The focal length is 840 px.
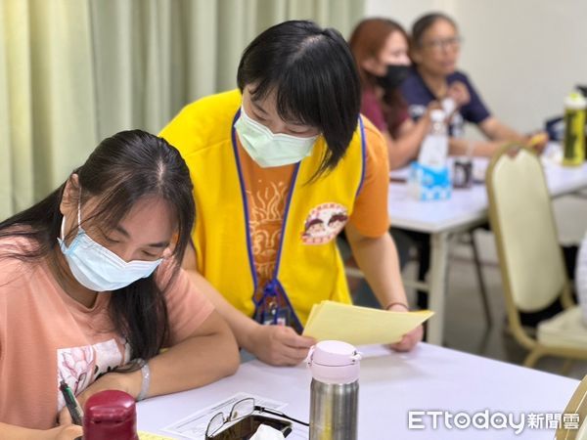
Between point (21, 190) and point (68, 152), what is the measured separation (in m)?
0.17

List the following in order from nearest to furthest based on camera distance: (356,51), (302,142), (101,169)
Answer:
(101,169), (302,142), (356,51)

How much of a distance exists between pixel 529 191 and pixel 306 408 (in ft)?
5.81

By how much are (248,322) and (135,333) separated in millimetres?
273

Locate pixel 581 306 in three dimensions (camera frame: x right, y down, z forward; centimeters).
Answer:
(92, 28, 266)

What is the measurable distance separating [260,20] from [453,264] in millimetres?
2540

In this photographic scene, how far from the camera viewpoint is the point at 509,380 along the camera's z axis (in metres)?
1.58

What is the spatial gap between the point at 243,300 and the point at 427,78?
2627 mm

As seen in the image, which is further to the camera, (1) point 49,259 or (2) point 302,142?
(2) point 302,142

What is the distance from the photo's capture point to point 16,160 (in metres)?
2.24

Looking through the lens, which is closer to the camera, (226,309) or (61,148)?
(226,309)

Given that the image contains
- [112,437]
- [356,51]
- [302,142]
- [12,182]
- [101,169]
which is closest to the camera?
[112,437]

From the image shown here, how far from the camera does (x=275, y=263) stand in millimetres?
1717

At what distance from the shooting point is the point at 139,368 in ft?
4.64

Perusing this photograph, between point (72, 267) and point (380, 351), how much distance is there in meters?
0.70

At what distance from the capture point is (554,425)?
1385 mm

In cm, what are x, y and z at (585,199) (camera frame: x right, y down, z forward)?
(162, -11, 463)

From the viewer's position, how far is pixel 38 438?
1.16 m

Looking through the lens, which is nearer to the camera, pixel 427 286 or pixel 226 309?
pixel 226 309

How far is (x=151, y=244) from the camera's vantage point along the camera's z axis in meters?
1.26

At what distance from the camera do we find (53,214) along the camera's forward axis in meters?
1.33

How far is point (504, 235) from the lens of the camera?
2734 millimetres

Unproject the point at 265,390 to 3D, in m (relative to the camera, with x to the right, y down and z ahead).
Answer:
(-0.05, 0.30, 1.49)
